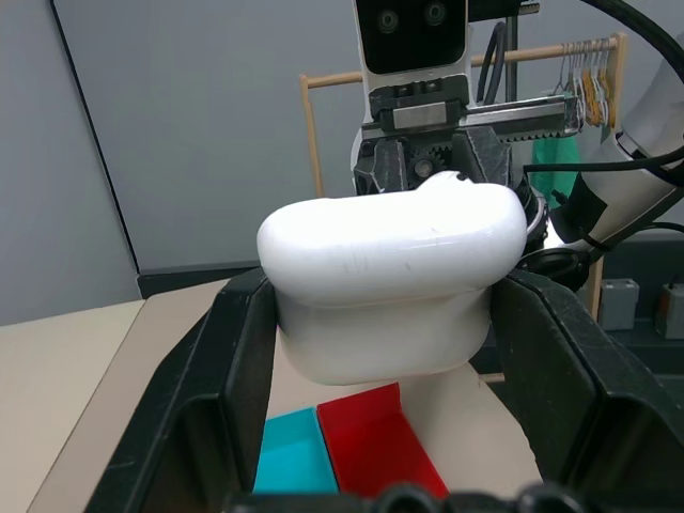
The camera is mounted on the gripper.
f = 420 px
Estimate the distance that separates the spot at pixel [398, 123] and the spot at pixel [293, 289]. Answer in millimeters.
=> About 116 millimeters.
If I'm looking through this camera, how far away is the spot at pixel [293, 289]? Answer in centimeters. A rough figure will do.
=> About 8 centimeters.
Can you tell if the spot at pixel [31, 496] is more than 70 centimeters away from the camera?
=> No.
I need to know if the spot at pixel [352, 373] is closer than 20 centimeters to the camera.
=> Yes.
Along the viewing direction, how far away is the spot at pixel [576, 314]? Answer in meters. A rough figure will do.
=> About 0.07 meters.
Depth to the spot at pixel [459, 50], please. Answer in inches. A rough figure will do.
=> About 7 inches.
